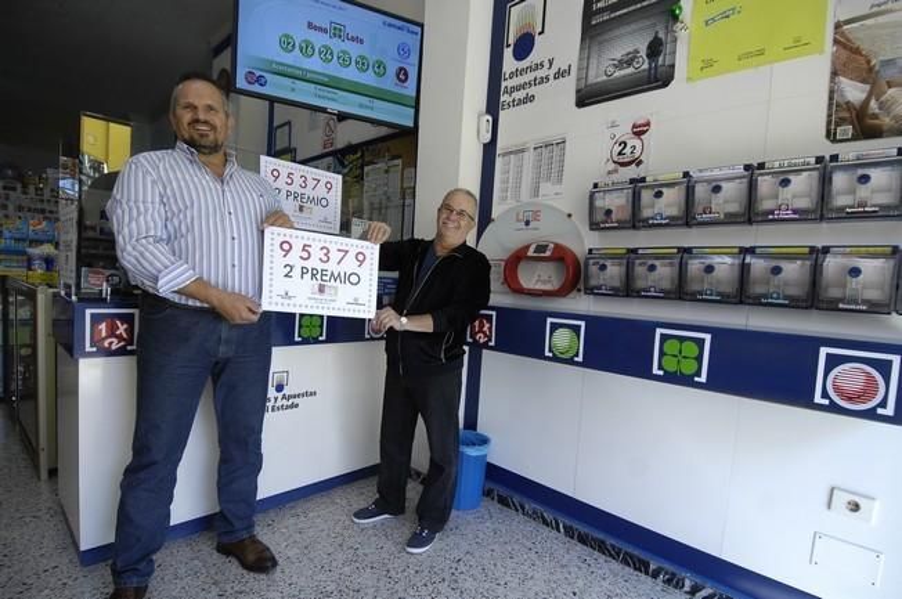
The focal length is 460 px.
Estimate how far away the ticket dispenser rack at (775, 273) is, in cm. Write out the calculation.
Endpoints: (743, 277), (815, 277)
Real size ≈ 21.6 cm
Size in pixels = 815 - 743 = 72 px
Distance = focal length × real size / size in pixels = 460 × 21.6 / 72 = 138.0 cm
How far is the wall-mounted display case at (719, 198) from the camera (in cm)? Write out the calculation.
Endpoints: (688, 193), (750, 193)
Real size ≈ 20.0 cm
Size in pixels = 750 - 688 = 62 px
Distance = focal length × real size / size in pixels = 460 × 20.0 / 62 = 148.4 cm
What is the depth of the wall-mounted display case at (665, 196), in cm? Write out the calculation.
Endpoints: (662, 176), (662, 227)
Real size ≈ 17.9 cm
Size in pixels = 227 - 176 = 51 px
Distance = focal length × real size / size in pixels = 460 × 17.9 / 51 = 161.5 cm
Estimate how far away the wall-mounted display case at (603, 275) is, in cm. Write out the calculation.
Endpoints: (606, 247), (606, 296)
Real size ≈ 18.8 cm
Size in pixels = 296 - 247 = 49 px
Distance = focal length × real size / size in pixels = 460 × 18.8 / 49 = 176.5 cm
